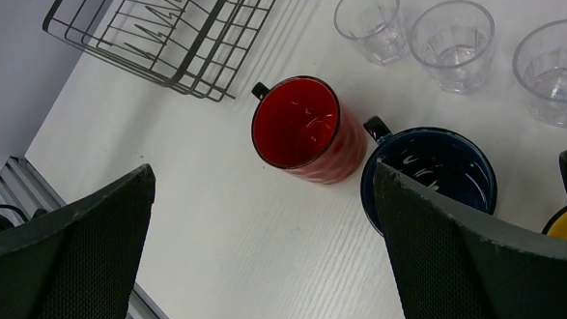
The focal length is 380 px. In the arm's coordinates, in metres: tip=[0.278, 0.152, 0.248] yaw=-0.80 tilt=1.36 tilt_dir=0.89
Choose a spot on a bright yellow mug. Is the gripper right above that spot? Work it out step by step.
Bright yellow mug: pixel (562, 226)
Spot straight below the gripper: (401, 247)
Gap right in the image ~ 0.109 m
Gap up in the image ~ -0.007 m, after correcting for the viewing angle (in raw pixels, the point is above the landing spot)
Image right, in the arm's axes = (cos(yaw), sin(yaw)) = (cos(-0.80), sin(-0.80)) = (0.697, -0.717)
Image up, in the arm's axes = (-sin(yaw), cos(yaw)) = (0.717, 0.697)
Move = gap right * image right + gap up * image up = 0.109 * (0.697, -0.717) + (-0.007) * (0.717, 0.697) = (0.071, -0.083) m
New position = tip + move = (0.278, 0.152) + (0.071, -0.083) = (0.349, 0.069) m
Length of the move = sqrt(0.071**2 + (-0.083)**2) = 0.109 m
Lined up (within 0.02 m)? 0.109 >= 0.02, so no
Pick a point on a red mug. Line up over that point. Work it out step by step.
Red mug: pixel (306, 134)
Spot straight below the gripper: (401, 247)
Gap right in the image ~ -0.077 m
Gap up in the image ~ 0.121 m
Image right, in the arm's axes = (cos(yaw), sin(yaw)) = (cos(-0.80), sin(-0.80)) = (0.697, -0.717)
Image up, in the arm's axes = (-sin(yaw), cos(yaw)) = (0.717, 0.697)
Move = gap right * image right + gap up * image up = -0.077 * (0.697, -0.717) + 0.121 * (0.717, 0.697) = (0.033, 0.140) m
New position = tip + move = (0.278, 0.152) + (0.033, 0.140) = (0.311, 0.292) m
Length of the move = sqrt(0.033**2 + 0.140**2) = 0.144 m
Lined up before moving (within 0.02 m)? 0.144 >= 0.02, so no
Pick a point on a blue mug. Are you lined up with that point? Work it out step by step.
Blue mug: pixel (436, 157)
Spot straight below the gripper: (401, 247)
Gap right in the image ~ 0.048 m
Gap up in the image ~ 0.057 m
Image right, in the arm's axes = (cos(yaw), sin(yaw)) = (cos(-0.80), sin(-0.80)) = (0.697, -0.717)
Image up, in the arm's axes = (-sin(yaw), cos(yaw)) = (0.717, 0.697)
Move = gap right * image right + gap up * image up = 0.048 * (0.697, -0.717) + 0.057 * (0.717, 0.697) = (0.074, 0.005) m
New position = tip + move = (0.278, 0.152) + (0.074, 0.005) = (0.352, 0.157) m
Length of the move = sqrt(0.074**2 + 0.005**2) = 0.074 m
Lined up (within 0.02 m)? 0.074 >= 0.02, so no
